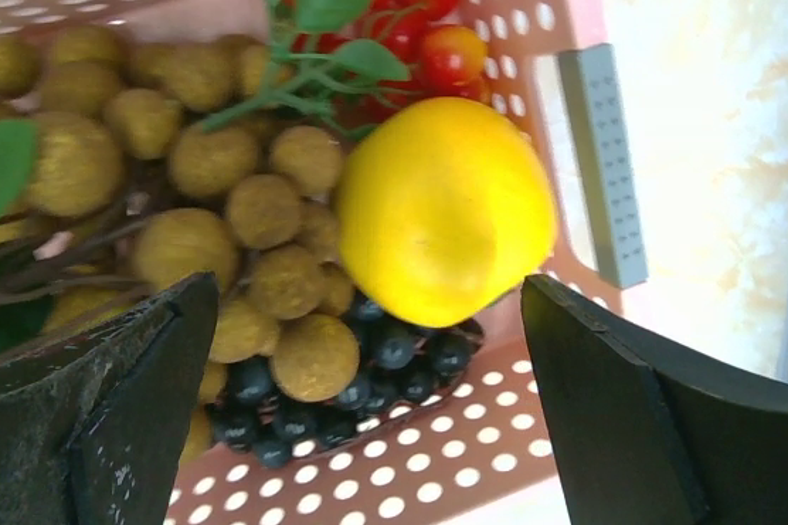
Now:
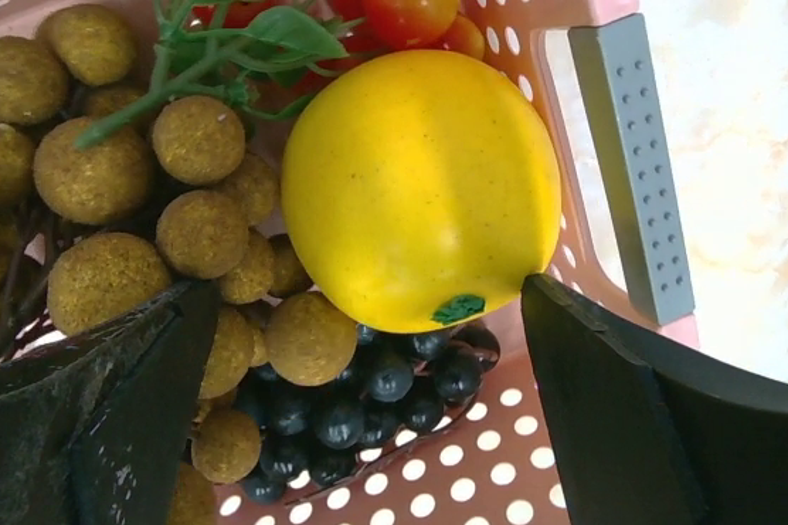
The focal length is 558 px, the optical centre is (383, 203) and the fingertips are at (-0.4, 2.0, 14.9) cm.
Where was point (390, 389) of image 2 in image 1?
[396, 356]
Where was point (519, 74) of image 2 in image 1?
[514, 94]
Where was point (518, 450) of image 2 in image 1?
[500, 417]
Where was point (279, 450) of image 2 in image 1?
[291, 415]
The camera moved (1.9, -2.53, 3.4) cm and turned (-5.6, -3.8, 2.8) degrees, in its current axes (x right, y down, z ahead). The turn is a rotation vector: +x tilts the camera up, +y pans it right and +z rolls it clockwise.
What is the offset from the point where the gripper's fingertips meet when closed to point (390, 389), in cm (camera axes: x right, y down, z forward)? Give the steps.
In image 1: (396, 356)
Lens distortion: small
With the camera's turn undone = (396, 356) rotated by (5.6, 3.8, -2.8) degrees = (439, 298)
Shift in y = 298 - 389 = -91 px
Pixels from centre = 298 - 203 = 95 px
Depth = (focal length * move down - pixels from centre * move ahead) / shift = (558 * (-2.53) - 95 * 3.4) / (-91) = (-1411.74 - 323) / (-91) = -1734.74 / (-91) = 19.1 cm
Right of the camera = (x - centre x) * depth / focal length = (390 - 383) * 19.1 / 558 = 0.2 cm
Down from the camera = (y - centre y) * depth / focal length = (389 - 203) * 19.1 / 558 = 6.4 cm
Offset = (right, down, depth) - fingertips = (0.2, 6.4, 19.1) - (-0.4, 2.0, 14.9) = (0.6, 4.4, 4.2) cm
If I closed now, would that point be between the fingertips? no
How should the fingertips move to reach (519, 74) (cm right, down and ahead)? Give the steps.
In image 1: (514, 94)
Lens distortion: small
With the camera's turn undone = (514, 94) rotated by (5.6, 3.8, -2.8) degrees = (550, 26)
Shift in y = 26 - 74 = -48 px
Pixels from centre = 26 - 203 = -177 px
Depth = (focal length * move down - pixels from centre * move ahead) / shift = (558 * (-2.53) - (-177) * 3.4) / (-48) = (-1411.74 - (-601.8)) / (-48) = -809.94 / (-48) = 16.9 cm
Right of the camera = (x - centre x) * depth / focal length = (519 - 383) * 16.9 / 558 = 4.1 cm
Down from the camera = (y - centre y) * depth / focal length = (74 - 203) * 16.9 / 558 = -3.9 cm
Offset = (right, down, depth) - fingertips = (4.1, -3.9, 16.9) - (-0.4, 2.0, 14.9) = (4.5, -5.9, 2.0) cm
If I closed now, would that point be between the fingertips? no
